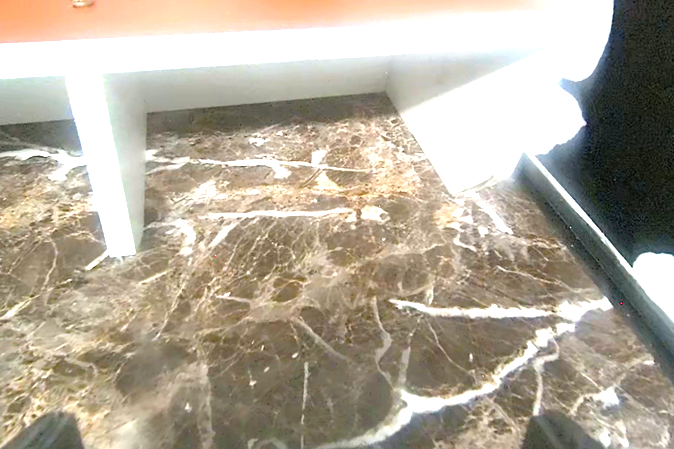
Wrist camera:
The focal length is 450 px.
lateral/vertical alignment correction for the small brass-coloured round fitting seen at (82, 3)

3.0 inches to the left; 2.7 inches up.

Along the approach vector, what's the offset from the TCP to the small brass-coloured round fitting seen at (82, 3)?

About 4.0 inches.

